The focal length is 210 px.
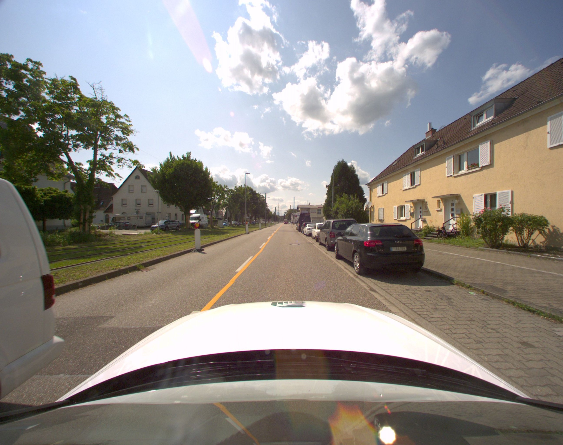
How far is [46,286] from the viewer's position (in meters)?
1.74

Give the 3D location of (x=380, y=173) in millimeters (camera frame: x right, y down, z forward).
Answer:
(12286, -6052, 27152)

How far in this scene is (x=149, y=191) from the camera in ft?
146

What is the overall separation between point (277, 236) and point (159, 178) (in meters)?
19.1

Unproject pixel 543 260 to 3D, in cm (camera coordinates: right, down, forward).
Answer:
(830, 125, 676)

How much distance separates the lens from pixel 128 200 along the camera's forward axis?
44.4 meters

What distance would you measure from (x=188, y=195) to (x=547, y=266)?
33570mm

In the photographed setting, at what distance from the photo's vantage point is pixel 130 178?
44338 mm

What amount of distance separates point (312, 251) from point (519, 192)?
10341mm

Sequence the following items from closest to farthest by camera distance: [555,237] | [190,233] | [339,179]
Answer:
[555,237] < [190,233] < [339,179]

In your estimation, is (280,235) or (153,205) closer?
(280,235)

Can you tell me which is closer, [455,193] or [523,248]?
[523,248]

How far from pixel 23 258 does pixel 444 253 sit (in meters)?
10.8

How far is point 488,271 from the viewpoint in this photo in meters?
5.51

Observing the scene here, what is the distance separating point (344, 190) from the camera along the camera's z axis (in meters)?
39.3

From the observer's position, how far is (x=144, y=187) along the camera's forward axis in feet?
146

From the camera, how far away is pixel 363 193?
42.1 metres

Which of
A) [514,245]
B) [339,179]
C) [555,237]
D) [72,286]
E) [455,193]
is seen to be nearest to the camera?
[72,286]

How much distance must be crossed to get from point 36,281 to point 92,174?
20.5 meters

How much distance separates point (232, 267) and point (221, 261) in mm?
1281

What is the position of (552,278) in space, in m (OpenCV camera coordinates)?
(6.12, 1.28, 4.82)

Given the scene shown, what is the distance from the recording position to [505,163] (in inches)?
425

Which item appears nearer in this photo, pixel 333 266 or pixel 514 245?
pixel 333 266
